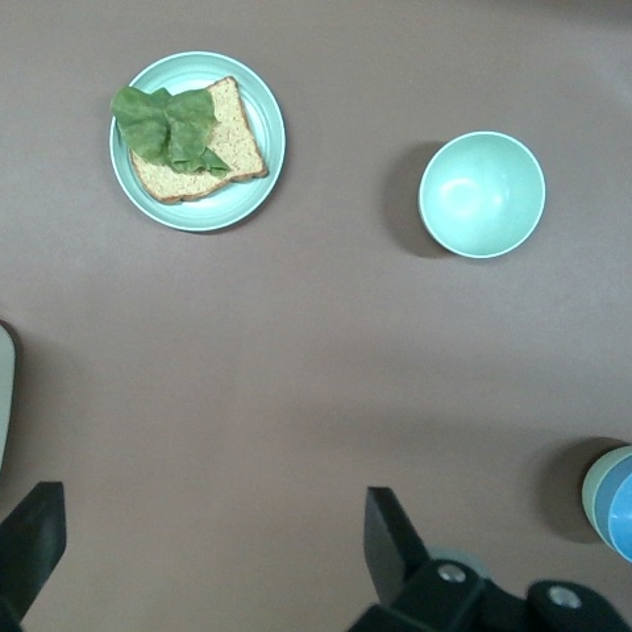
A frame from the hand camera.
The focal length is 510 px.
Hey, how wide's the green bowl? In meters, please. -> 0.132 meters
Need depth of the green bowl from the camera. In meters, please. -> 0.590 meters
